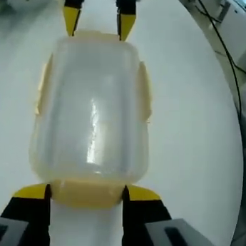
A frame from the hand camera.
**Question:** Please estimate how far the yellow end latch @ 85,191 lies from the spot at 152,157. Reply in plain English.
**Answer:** The actual distance between the yellow end latch @ 85,191 and the spot at 152,157 is close to 12.9 centimetres.

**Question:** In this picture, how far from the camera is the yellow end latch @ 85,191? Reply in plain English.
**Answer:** The picture puts the yellow end latch @ 85,191 at a depth of 10.6 centimetres.

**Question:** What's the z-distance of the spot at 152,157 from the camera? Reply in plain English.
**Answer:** From where the picture was taken, the spot at 152,157 is about 21.4 centimetres away.

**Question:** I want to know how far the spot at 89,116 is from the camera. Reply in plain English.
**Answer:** The distance between the lens and the spot at 89,116 is 18.7 centimetres.

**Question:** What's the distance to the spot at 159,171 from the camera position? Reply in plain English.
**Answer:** The camera is separated from the spot at 159,171 by 20.9 centimetres.

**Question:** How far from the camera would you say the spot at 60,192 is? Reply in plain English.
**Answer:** In this image, the depth of the spot at 60,192 is roughly 10.0 centimetres.

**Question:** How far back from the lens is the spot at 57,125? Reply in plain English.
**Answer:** The depth of the spot at 57,125 is 17.4 centimetres.

